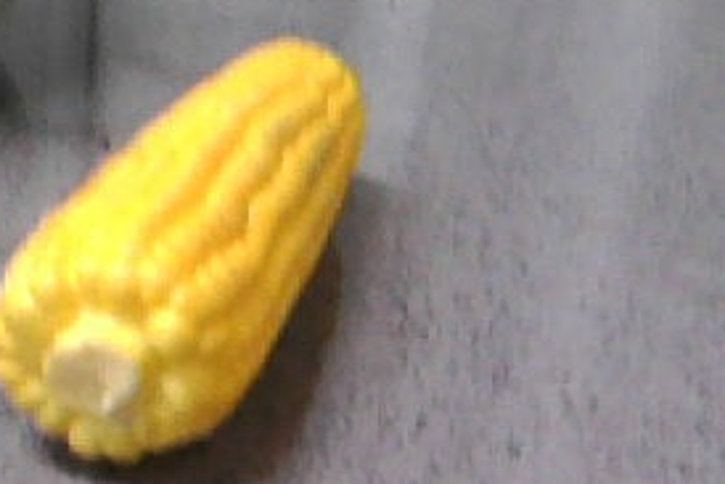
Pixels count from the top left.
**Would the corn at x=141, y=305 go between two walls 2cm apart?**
no

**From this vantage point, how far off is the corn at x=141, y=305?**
about 22.4cm

